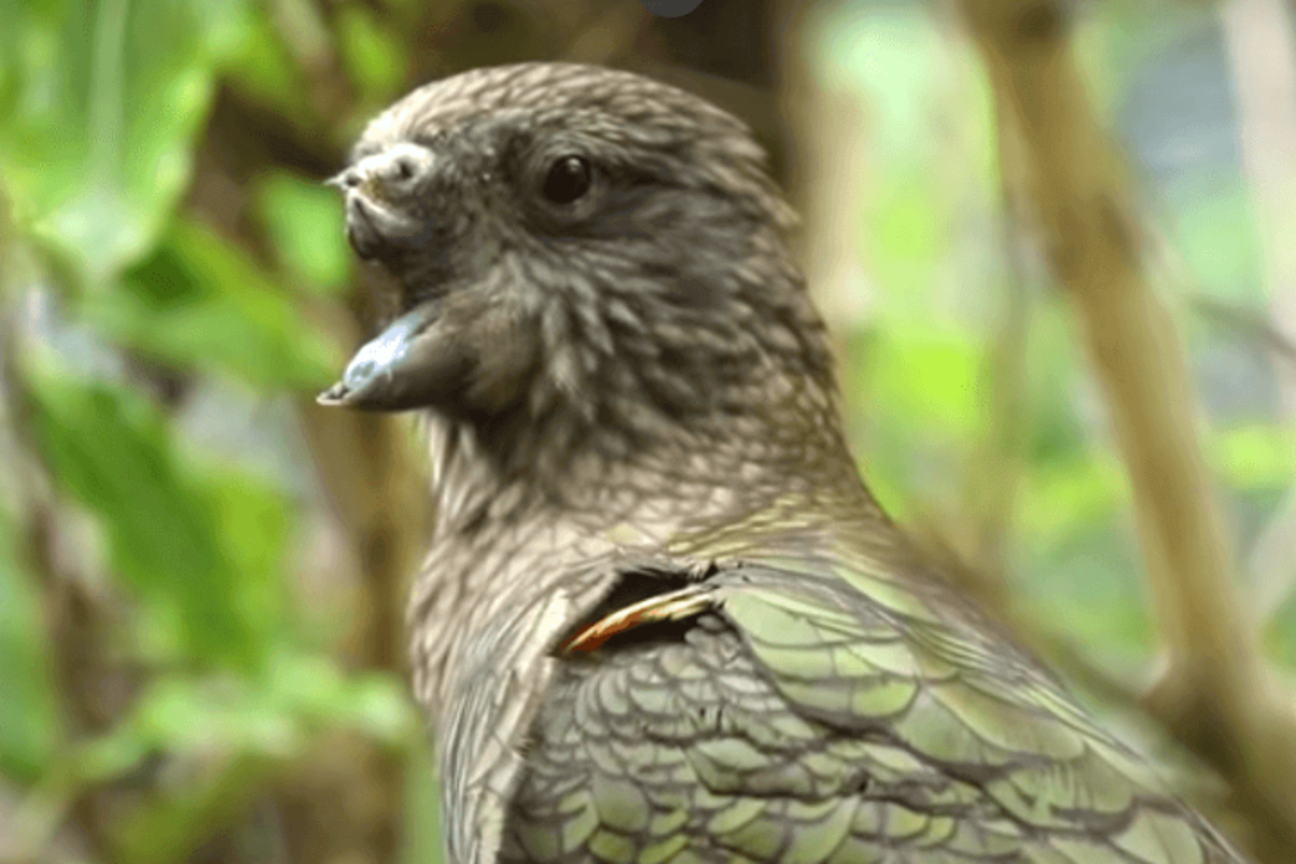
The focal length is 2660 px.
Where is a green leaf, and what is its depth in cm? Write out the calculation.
Position in the image: (146, 512)
Opposite edges: (49, 371), (240, 663)
Span in pixels = √((240 - 49)² + (663 - 371)²) = 349 px
Physical span ≈ 7.5 cm
Depth = focal length × physical span / span in pixels = 2660 × 7.5 / 349 = 57.2 cm
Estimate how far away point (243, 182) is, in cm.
66.9
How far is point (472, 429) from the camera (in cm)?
45.5
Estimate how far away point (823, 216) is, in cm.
72.7
